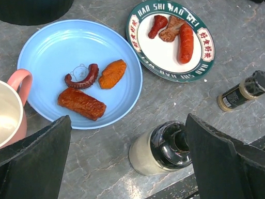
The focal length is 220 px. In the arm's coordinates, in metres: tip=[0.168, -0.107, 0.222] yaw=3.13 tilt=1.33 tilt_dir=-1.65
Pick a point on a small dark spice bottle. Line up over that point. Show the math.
Small dark spice bottle: at (245, 90)
Where the gripper would land: (88, 163)
Offset right in the image ≈ 0.250 m
Offset up in the image ≈ 0.120 m
Image right, in the arm's axes = (cos(yaw), sin(yaw)) = (cos(3.13), sin(3.13)) = (-1.000, 0.012)
Image up, in the arm's axes = (-sin(yaw), cos(yaw)) = (-0.012, -1.000)
Move = offset right × image right + offset up × image up = 0.250 × (-1.000, 0.012) + 0.120 × (-0.012, -1.000) = (-0.251, -0.117) m
Target = tip + move = (0.168, -0.107) + (-0.251, -0.117) = (-0.083, -0.224) m
Length of the move = √((-0.251)² + (-0.117)²) = 0.277 m
Already lined up (within 0.02 m)? 0.277 ≥ 0.02, so no
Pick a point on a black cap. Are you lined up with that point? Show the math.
Black cap: at (159, 149)
Where the gripper would land: (88, 163)
Offset right in the image ≈ 0.071 m
Offset up in the image ≈ 0.006 m
Image right, in the arm's axes = (cos(yaw), sin(yaw)) = (cos(3.13), sin(3.13)) = (-1.000, 0.012)
Image up, in the arm's axes = (-sin(yaw), cos(yaw)) = (-0.012, -1.000)
Move = offset right × image right + offset up × image up = 0.071 × (-1.000, 0.012) + 0.006 × (-0.012, -1.000) = (-0.071, -0.005) m
Target = tip + move = (0.168, -0.107) + (-0.071, -0.005) = (0.097, -0.112) m
Length of the move = √((-0.071)² + (-0.005)²) = 0.071 m
Lined up (within 0.02 m)? 0.071 ≥ 0.02, so no
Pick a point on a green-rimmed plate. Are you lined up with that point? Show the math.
Green-rimmed plate: at (162, 58)
Where the gripper would land: (88, 163)
Offset right in the image ≈ 0.129 m
Offset up in the image ≈ 0.206 m
Image right, in the arm's axes = (cos(yaw), sin(yaw)) = (cos(3.13), sin(3.13)) = (-1.000, 0.012)
Image up, in the arm's axes = (-sin(yaw), cos(yaw)) = (-0.012, -1.000)
Move = offset right × image right + offset up × image up = 0.129 × (-1.000, 0.012) + 0.206 × (-0.012, -1.000) = (-0.131, -0.204) m
Target = tip + move = (0.168, -0.107) + (-0.131, -0.204) = (0.037, -0.311) m
Length of the move = √((-0.131)² + (-0.204)²) = 0.242 m
Lined up (within 0.02 m)? 0.242 ≥ 0.02, so no
